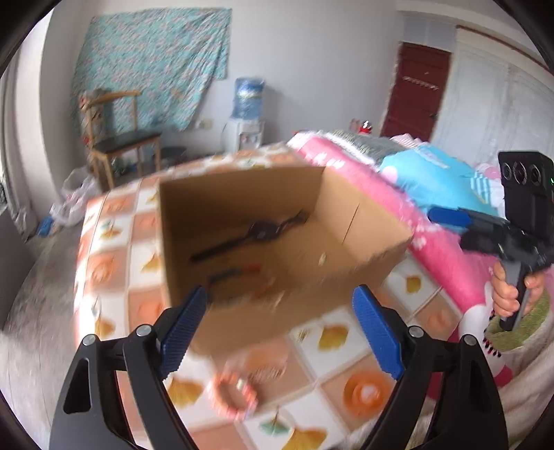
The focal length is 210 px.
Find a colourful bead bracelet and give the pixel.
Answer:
(235, 272)

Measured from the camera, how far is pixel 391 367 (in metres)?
0.060

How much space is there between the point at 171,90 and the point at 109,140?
2.228 feet

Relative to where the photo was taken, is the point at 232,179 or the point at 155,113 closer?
the point at 232,179

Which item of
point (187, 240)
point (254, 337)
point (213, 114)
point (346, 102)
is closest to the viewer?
point (254, 337)

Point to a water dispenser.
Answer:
(246, 117)

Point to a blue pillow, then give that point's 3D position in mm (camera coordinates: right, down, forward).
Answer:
[432,180], at (399, -135, 430)

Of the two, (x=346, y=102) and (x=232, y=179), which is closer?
(x=232, y=179)

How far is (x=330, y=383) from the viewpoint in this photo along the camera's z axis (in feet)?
0.610

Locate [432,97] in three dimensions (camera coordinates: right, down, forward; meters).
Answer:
(1.874, -1.634, 1.658)

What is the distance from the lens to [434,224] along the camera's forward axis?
42.2cm

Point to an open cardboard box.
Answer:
(242, 197)

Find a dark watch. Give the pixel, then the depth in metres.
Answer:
(260, 233), 0.345 metres

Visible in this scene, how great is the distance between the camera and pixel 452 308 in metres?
0.271

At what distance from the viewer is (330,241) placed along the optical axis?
375mm

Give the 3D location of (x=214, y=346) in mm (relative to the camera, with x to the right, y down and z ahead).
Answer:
(-62, 111, 181)

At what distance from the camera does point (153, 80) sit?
107.3cm

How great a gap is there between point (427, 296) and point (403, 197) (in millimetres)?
311

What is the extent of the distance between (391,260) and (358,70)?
2.575 m

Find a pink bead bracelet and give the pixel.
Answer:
(235, 395)

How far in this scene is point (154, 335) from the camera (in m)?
0.064

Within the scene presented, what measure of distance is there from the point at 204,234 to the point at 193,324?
0.266m

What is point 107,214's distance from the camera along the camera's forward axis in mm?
329
